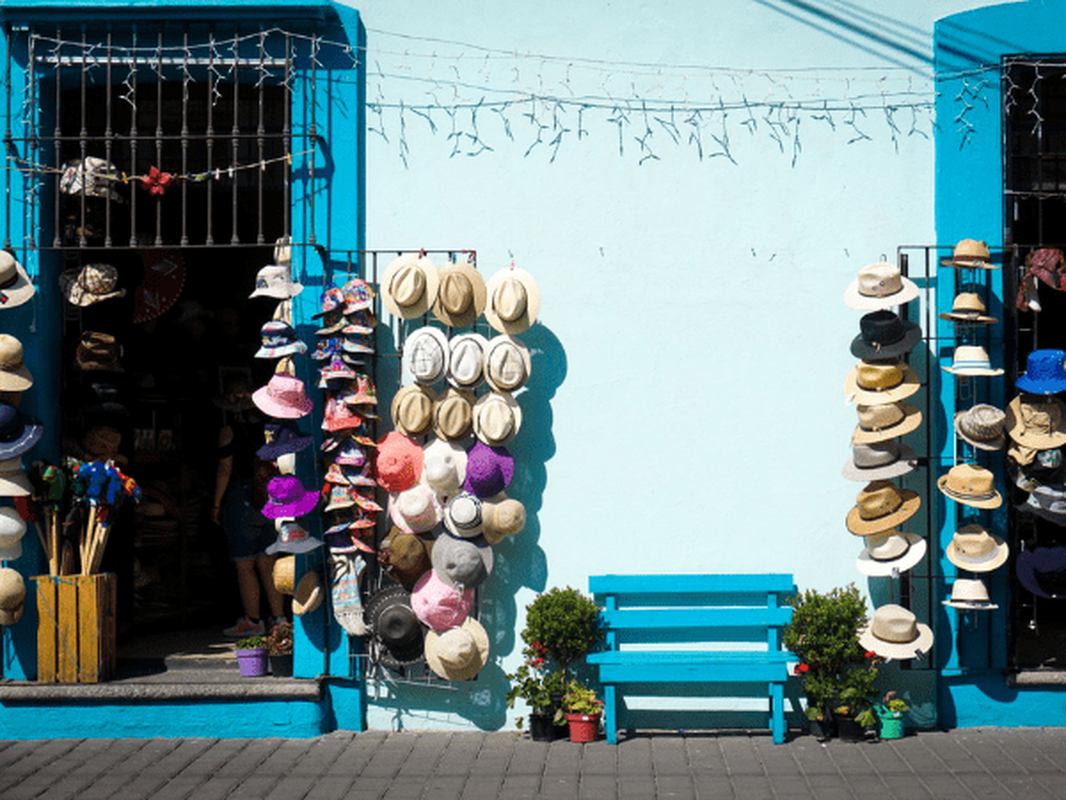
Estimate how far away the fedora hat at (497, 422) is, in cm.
684.4
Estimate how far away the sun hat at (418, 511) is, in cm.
685.9
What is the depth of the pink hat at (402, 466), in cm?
692.6
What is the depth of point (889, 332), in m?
6.785
